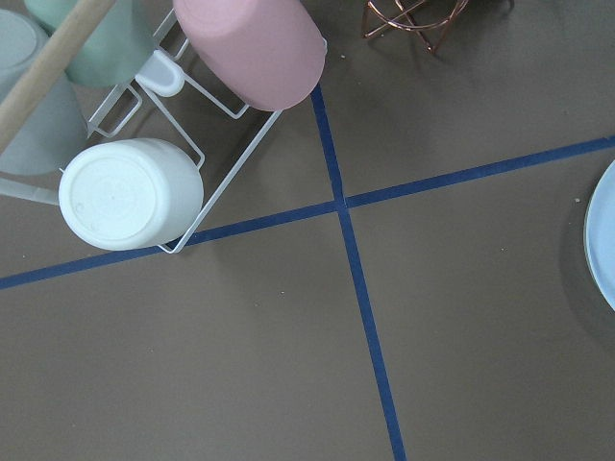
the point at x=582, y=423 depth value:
38 centimeters
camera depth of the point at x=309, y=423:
39 centimeters
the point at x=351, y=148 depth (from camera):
39 centimeters
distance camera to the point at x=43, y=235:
40 centimeters
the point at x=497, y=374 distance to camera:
38 centimeters
